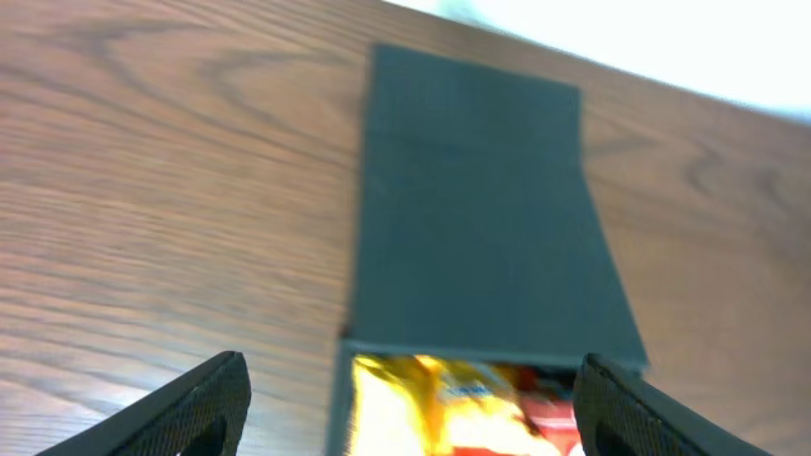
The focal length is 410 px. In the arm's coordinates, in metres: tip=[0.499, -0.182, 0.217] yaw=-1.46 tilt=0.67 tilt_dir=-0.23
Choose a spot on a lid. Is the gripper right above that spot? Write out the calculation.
Lid: at (488, 280)
Where the gripper would land: (330, 322)
Gap right in the picture ~ 0.098 m
Gap up in the picture ~ 0.031 m
Picture right, in the arm's axes = (cos(yaw), sin(yaw)) = (cos(-1.46), sin(-1.46)) = (0.111, -0.994)
Picture up, in the arm's axes = (-sin(yaw), cos(yaw)) = (0.994, 0.111)
Move = gap right * picture right + gap up * picture up = 0.098 * (0.111, -0.994) + 0.031 * (0.994, 0.111) = (0.042, -0.094) m
New position = tip + move = (0.499, -0.182) + (0.042, -0.094) = (0.541, -0.276) m
Length of the move = sqrt(0.042**2 + (-0.094)**2) = 0.103 m
Lined up (within 0.02 m)? 0.103 >= 0.02, so no
